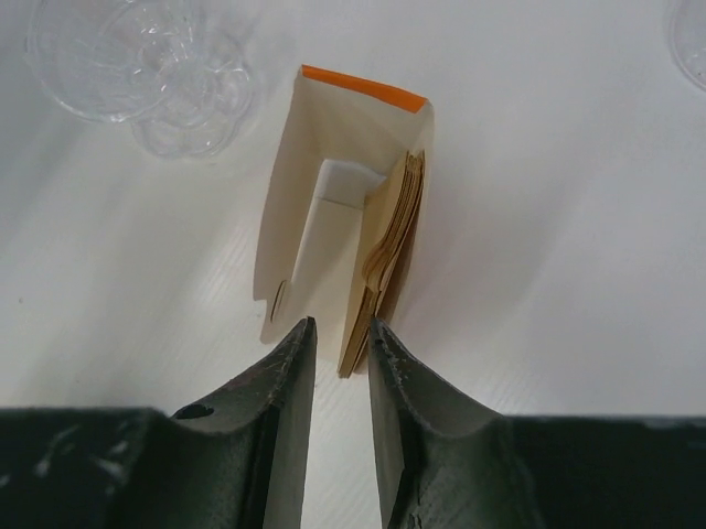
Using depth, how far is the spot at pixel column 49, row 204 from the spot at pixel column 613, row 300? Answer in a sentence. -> The spot at pixel column 49, row 204 and the spot at pixel column 613, row 300 sit about 39.9 cm from each other.
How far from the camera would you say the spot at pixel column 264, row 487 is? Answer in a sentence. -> The range from the camera to the spot at pixel column 264, row 487 is 6.2 cm.
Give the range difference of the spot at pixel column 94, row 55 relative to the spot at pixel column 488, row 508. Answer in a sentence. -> The distance from the camera to the spot at pixel column 94, row 55 minus the distance to the spot at pixel column 488, row 508 comes out to 28.5 cm.
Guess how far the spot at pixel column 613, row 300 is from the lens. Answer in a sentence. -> The photo places the spot at pixel column 613, row 300 at a depth of 26.2 cm.
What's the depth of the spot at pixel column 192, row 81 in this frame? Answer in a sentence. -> In camera coordinates, the spot at pixel column 192, row 81 has a depth of 31.2 cm.
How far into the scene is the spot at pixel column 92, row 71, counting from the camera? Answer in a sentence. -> As far as I can tell, the spot at pixel column 92, row 71 is 32.6 cm from the camera.
